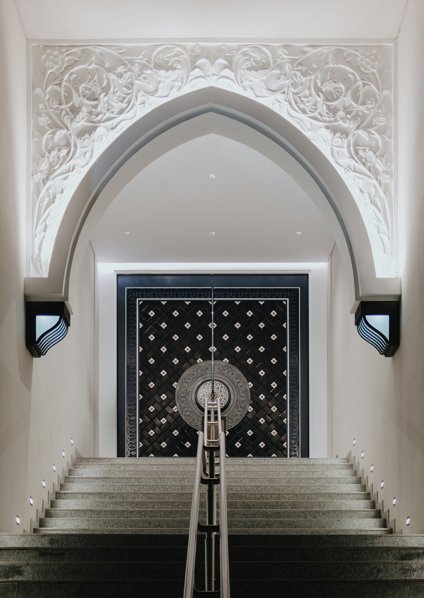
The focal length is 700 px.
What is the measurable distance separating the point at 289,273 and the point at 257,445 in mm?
2980

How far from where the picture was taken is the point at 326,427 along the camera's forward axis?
1179cm

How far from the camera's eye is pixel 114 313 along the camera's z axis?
12.0m

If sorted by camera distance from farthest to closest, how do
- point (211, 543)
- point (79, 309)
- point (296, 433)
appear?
1. point (296, 433)
2. point (79, 309)
3. point (211, 543)

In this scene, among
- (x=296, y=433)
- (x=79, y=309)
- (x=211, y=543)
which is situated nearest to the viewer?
(x=211, y=543)

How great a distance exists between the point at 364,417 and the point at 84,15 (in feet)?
16.5

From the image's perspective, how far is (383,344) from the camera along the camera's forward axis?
219 inches

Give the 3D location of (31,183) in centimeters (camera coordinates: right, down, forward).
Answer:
(-144, -92, 561)

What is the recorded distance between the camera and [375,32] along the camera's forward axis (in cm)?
573

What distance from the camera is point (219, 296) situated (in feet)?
39.5

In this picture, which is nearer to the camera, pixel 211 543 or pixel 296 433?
pixel 211 543

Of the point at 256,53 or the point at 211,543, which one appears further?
the point at 256,53

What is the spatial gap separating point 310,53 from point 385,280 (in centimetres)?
198

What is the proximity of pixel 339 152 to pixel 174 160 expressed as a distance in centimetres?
260

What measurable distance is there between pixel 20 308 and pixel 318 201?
101 inches

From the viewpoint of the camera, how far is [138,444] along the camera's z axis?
1189 cm

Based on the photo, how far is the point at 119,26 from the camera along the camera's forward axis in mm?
5695

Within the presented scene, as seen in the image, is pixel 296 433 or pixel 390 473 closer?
pixel 390 473

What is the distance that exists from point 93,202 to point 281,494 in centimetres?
298

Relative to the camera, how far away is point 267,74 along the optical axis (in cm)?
578

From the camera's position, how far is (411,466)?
5113 millimetres

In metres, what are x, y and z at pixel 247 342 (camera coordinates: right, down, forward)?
(0.60, 0.74, 11.97)

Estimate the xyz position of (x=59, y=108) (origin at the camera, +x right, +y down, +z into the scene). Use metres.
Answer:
(-1.23, -1.54, 5.68)
